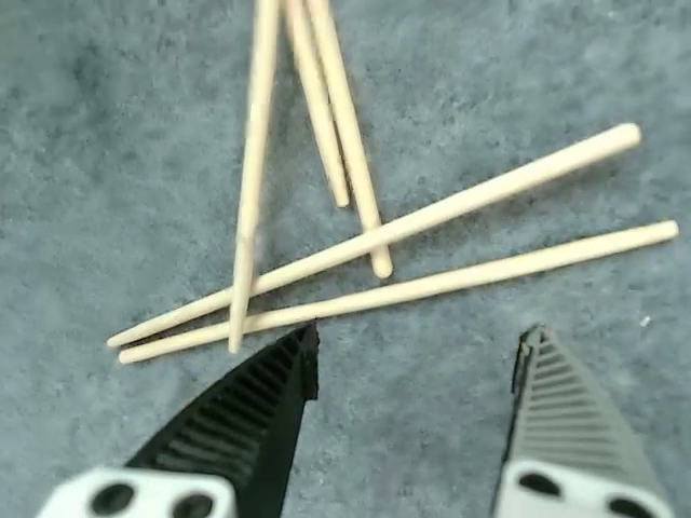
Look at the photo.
Where along the depth axis is the spot at pixel [12, 368], counting from the camera? No need to be exact.
9 inches
How far apart are the spot at pixel [511, 291] and the spot at pixel [12, 368] in real space, point to point? No need to be exact.
9 inches
Compared to the spot at pixel [465, 236], how much farther from the lens is the spot at pixel [285, 287]? No need to be exact.
1 inch
is the spot at pixel [66, 124] more distant from the lens than the spot at pixel [511, 291]
Yes
does the spot at pixel [112, 300] exceed 20 inches in distance from the camera
No
Are the camera and the spot at pixel [482, 486] separated by more than 3 inches?
Yes
